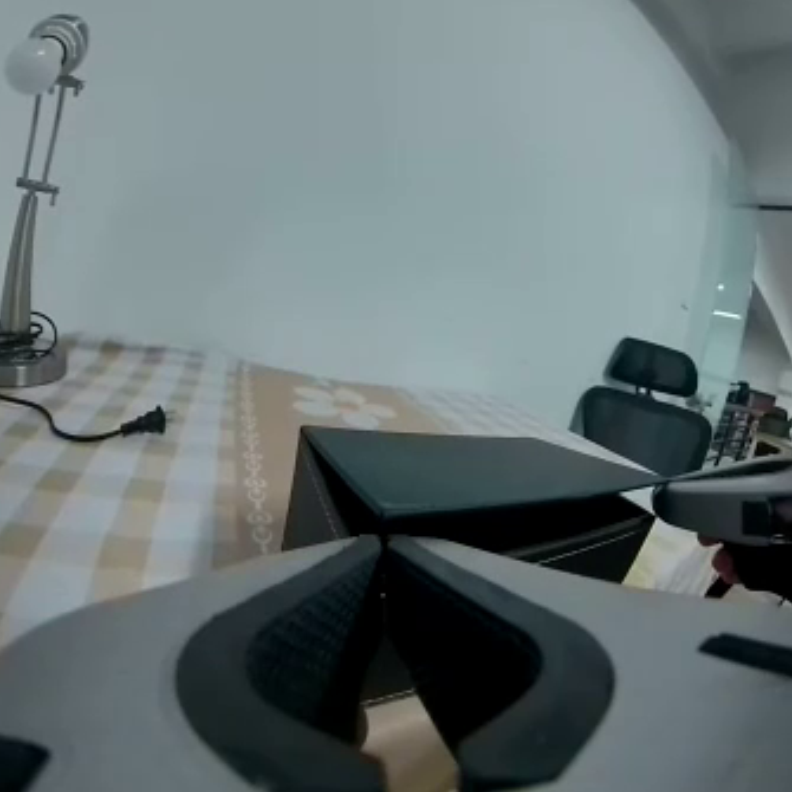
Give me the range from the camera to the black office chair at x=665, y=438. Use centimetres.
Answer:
About 105.5 centimetres.
